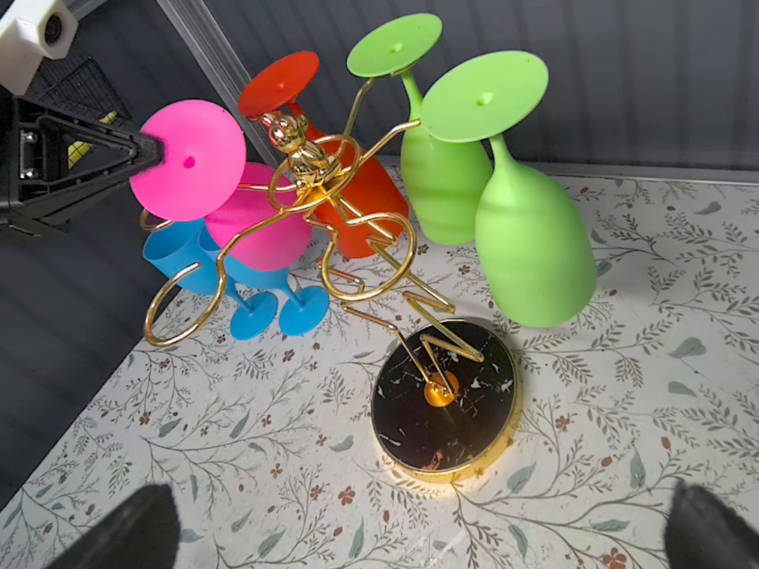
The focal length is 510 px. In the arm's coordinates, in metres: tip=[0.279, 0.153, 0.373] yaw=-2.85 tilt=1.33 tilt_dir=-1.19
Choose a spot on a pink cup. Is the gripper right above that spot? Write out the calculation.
Pink cup: at (271, 248)
Where the gripper would land: below the picture
Error right in the picture ≈ -0.181 m
Error up in the picture ≈ 0.273 m
Picture right, in the arm's axes = (cos(yaw), sin(yaw)) = (cos(-2.85), sin(-2.85)) = (-0.958, -0.287)
Picture up, in the arm's axes = (-sin(yaw), cos(yaw)) = (0.287, -0.958)
Move = error right * picture right + error up * picture up = -0.181 * (-0.958, -0.287) + 0.273 * (0.287, -0.958) = (0.252, -0.210) m
New position = tip + move = (0.279, 0.153) + (0.252, -0.210) = (0.531, -0.057) m
Distance to move = sqrt(0.252^2 + (-0.210)^2) = 0.328 m
Lined up (within 0.02 m)? 0.328 >= 0.02, so no
